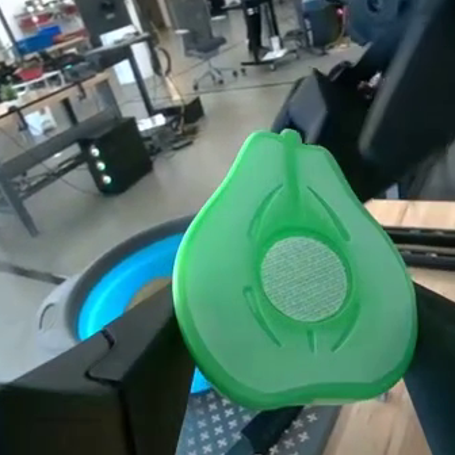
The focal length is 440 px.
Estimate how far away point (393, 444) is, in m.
0.421
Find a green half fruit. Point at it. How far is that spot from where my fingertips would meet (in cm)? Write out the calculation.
Where the fingertips would meet: at (296, 305), depth ≈ 11.0 cm
Green half fruit: at (294, 271), depth ≈ 8.6 cm
Ahead = object depth − fingertip depth = 8.6 − 11.0 = -2.4 cm
Right of the fingertips ≈ -0.3 cm
Down from the fingertips ≈ -1.1 cm
Total distance = √(ahead² + right² + down²) = √((-2.4)² + (-0.3)² + (-1.1)²) = 2.7 cm
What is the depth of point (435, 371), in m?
0.083
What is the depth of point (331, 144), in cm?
15.6
